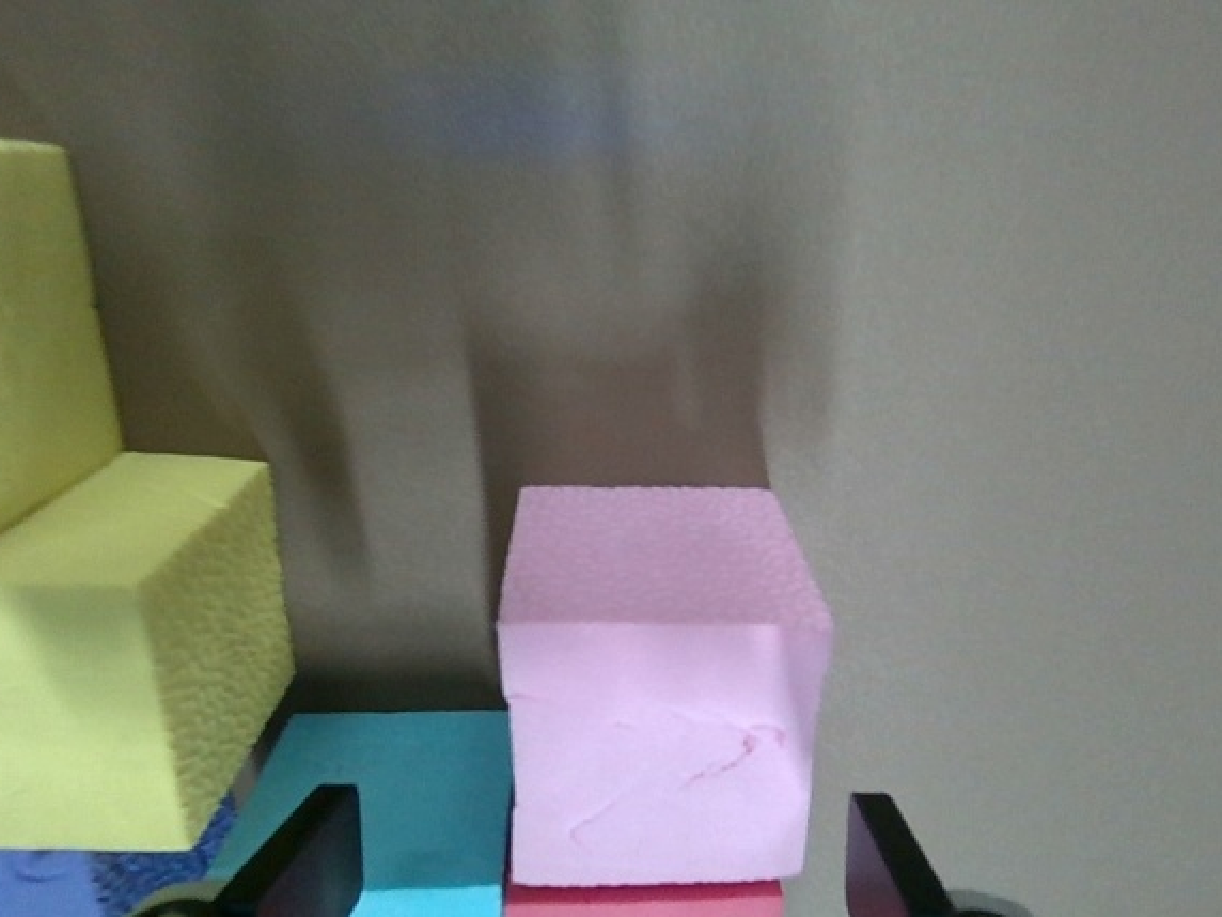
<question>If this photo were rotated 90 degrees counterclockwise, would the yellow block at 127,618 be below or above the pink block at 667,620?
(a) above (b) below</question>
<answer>b</answer>
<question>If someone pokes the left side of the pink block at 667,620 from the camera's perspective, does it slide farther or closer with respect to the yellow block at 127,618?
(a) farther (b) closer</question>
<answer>a</answer>
